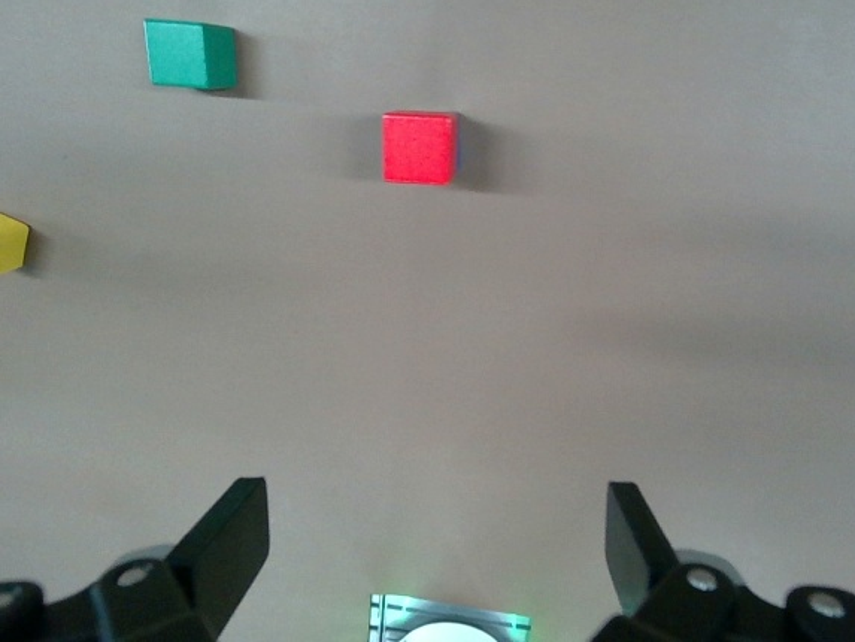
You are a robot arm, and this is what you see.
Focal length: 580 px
The red block located at 420,141 is roughly six centimetres across.
The distance from the camera to the red block located at 420,141 is forty-four centimetres.
